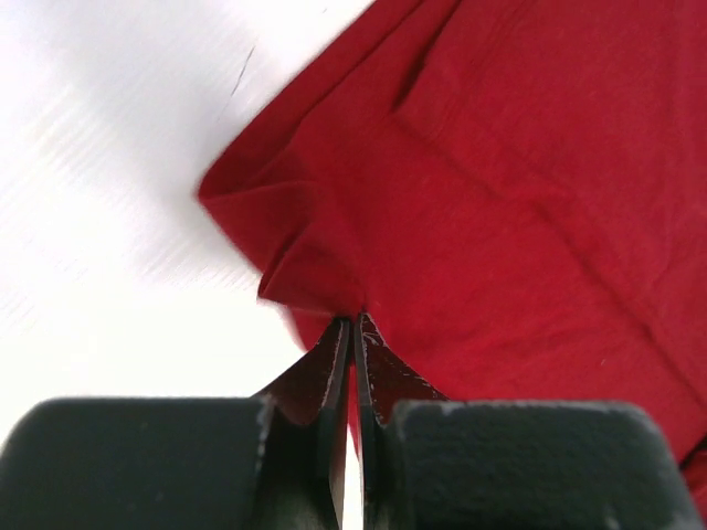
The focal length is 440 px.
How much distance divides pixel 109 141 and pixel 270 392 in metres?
0.11

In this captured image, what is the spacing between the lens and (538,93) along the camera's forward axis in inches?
7.09

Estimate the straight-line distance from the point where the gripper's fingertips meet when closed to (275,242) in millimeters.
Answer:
44

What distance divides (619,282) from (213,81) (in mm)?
226

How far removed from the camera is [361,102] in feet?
0.53

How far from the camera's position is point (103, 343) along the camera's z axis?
17.1 centimetres

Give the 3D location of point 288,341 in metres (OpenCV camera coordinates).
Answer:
(-0.030, 0.031, 0.195)

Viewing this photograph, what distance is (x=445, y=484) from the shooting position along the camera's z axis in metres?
0.03

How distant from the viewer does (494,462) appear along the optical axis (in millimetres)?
31

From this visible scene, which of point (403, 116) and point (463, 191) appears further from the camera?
point (463, 191)

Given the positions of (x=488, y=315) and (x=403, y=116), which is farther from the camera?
(x=488, y=315)

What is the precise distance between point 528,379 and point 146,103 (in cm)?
23.1

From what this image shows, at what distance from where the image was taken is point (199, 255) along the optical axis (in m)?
0.17

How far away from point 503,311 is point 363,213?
0.310ft

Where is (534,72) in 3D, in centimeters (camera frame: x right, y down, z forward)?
(7.3, -8.2, 17.6)

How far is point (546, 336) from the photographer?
23.8 centimetres

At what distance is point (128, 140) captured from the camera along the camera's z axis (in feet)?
0.48

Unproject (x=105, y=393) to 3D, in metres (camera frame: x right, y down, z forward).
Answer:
(-0.105, 0.051, 0.179)

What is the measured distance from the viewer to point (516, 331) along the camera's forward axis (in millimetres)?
229

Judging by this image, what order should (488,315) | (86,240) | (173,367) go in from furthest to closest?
1. (488,315)
2. (173,367)
3. (86,240)

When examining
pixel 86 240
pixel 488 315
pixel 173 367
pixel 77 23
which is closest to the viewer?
pixel 77 23

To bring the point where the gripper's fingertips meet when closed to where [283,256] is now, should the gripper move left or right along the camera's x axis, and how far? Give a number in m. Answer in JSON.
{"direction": "left", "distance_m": 0.026}

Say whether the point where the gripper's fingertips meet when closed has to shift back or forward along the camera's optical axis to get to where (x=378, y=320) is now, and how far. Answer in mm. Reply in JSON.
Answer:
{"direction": "forward", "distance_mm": 50}

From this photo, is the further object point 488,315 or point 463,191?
point 488,315

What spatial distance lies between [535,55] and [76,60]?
16.6cm

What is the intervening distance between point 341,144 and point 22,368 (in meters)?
0.15

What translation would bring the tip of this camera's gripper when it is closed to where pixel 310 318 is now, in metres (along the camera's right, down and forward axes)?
(-0.018, 0.003, 0.038)
